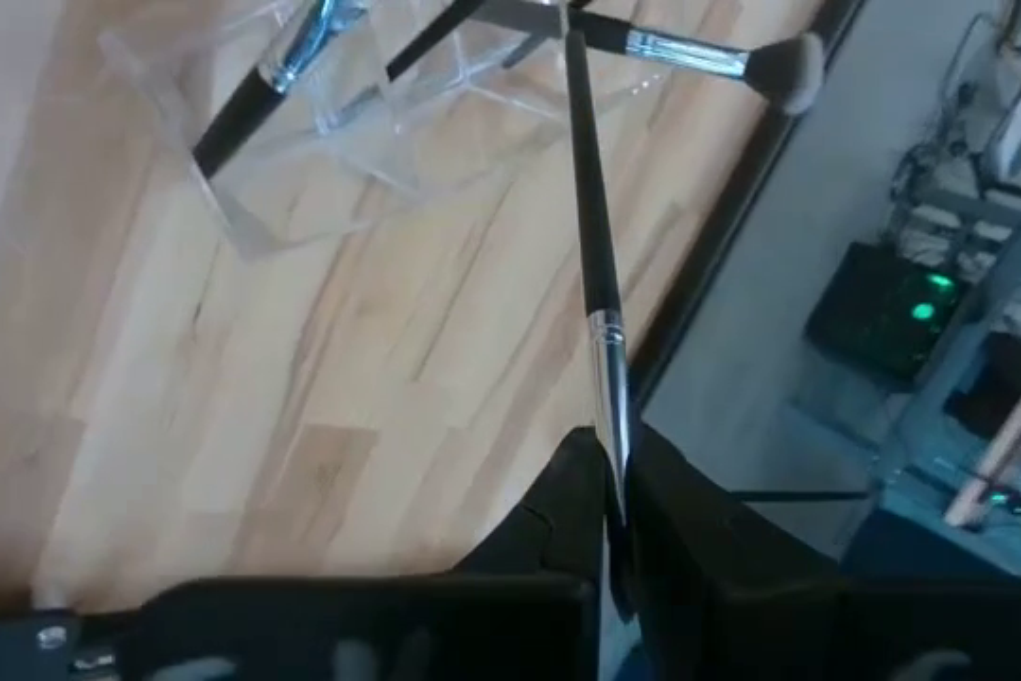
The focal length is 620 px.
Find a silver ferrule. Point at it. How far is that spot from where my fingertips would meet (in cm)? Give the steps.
Where the fingertips would meet: at (611, 448), depth: about 10.9 cm
Silver ferrule: at (708, 57), depth: about 21.7 cm
Forward = object depth - fingertip depth = 21.7 - 10.9 = 10.8 cm
Right of the fingertips: about 4.5 cm
Down from the fingertips: about -12.0 cm
Distance = sqrt(forward^2 + right^2 + down^2) = sqrt(10.8^2 + 4.5^2 + (-12.0)^2) = 16.8 cm
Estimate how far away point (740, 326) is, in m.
2.304
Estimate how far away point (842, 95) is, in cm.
203.6
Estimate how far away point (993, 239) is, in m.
2.549
